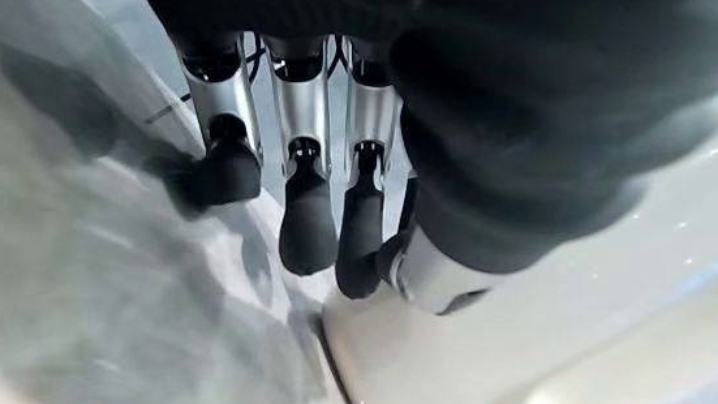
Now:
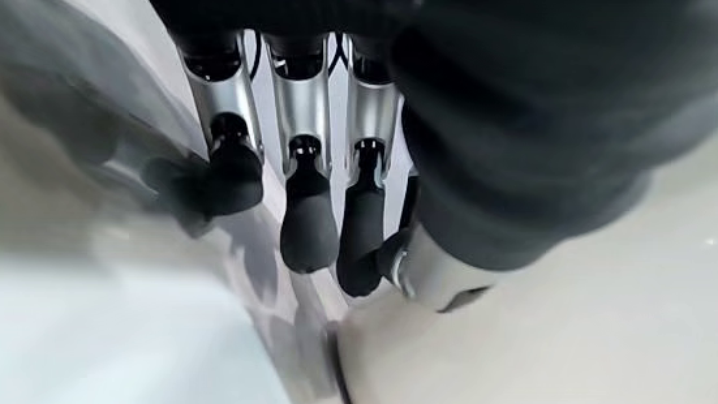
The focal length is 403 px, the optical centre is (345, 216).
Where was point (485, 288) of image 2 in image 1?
on the gripper
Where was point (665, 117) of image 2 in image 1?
on the gripper
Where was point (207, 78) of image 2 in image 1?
on the gripper
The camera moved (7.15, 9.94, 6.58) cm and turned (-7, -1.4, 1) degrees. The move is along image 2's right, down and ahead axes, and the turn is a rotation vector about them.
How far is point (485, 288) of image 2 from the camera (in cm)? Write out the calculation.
Match in image 1: it moves with the camera, so can't triangulate
Depth by eye: about 9.9 cm
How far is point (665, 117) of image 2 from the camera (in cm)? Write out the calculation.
Match in image 1: it moves with the camera, so can't triangulate
Depth by eye: about 5.2 cm
